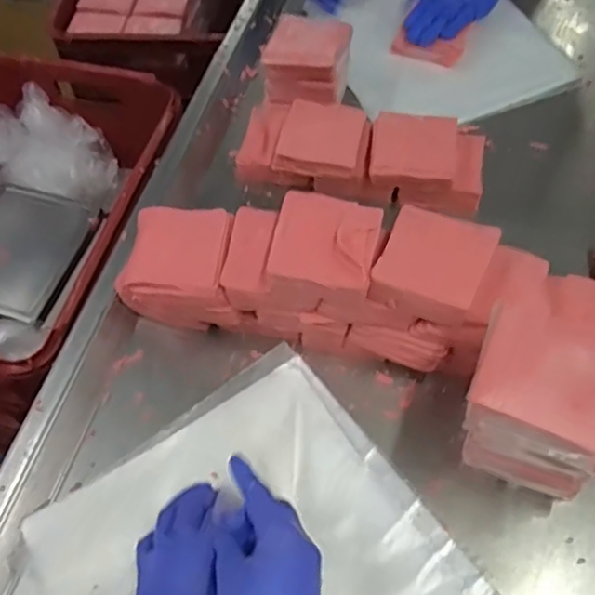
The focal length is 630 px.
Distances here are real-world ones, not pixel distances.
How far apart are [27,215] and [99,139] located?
191 mm

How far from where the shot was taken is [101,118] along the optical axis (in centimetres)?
106.8

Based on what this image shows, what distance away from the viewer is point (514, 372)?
436 mm

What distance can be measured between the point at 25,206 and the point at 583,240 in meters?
0.774

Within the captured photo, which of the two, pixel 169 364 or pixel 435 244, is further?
pixel 169 364

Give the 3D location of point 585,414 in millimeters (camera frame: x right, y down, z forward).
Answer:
(190, 77, 418)

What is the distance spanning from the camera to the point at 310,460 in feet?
1.858

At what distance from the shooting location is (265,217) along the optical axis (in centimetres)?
59.8

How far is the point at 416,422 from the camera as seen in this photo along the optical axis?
58.7 cm

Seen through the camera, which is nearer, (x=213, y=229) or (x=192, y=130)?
(x=213, y=229)

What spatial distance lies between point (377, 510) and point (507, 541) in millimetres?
108

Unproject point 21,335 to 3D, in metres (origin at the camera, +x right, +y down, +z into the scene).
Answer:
(-0.369, 0.050, 0.850)

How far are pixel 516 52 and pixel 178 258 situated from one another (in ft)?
1.887

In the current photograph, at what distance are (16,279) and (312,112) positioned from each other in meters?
0.533

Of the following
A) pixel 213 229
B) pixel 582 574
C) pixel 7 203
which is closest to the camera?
pixel 582 574

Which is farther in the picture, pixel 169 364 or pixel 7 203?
pixel 7 203

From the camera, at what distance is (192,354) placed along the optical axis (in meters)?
0.637

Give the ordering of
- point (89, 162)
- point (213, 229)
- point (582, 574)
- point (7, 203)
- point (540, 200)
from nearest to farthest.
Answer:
point (582, 574) → point (213, 229) → point (540, 200) → point (7, 203) → point (89, 162)

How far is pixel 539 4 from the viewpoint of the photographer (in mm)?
945

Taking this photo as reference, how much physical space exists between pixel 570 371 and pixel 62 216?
79.6 centimetres

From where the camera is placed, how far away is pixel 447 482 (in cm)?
55.7

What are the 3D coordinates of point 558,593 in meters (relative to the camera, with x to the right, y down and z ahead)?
(0.207, 0.235, 0.504)

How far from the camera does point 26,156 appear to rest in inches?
42.11
